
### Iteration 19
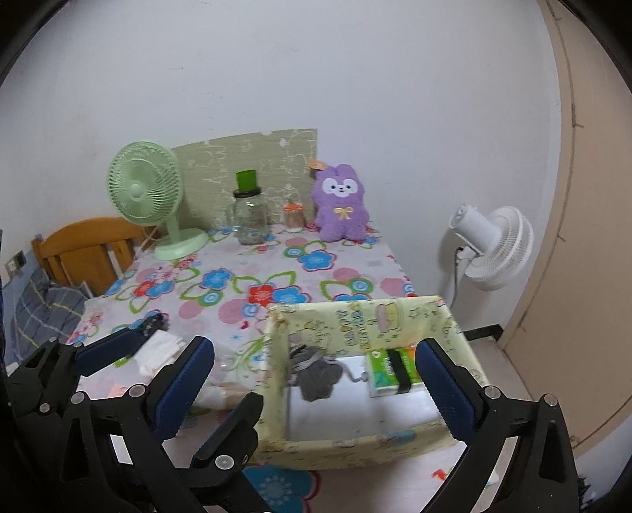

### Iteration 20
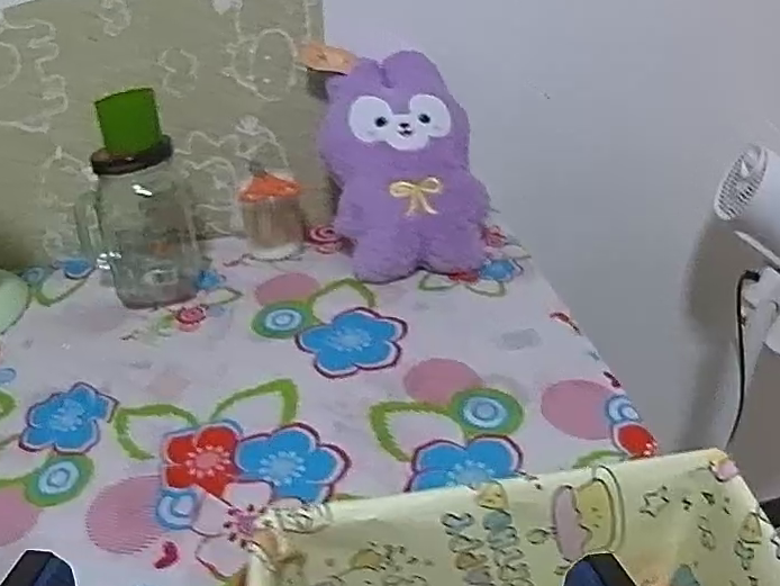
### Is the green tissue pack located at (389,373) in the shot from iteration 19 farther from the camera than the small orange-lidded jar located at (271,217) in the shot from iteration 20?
nope

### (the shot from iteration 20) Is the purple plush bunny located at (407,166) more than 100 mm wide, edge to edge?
yep

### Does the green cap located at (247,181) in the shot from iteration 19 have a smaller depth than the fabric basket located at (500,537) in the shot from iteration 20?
nope

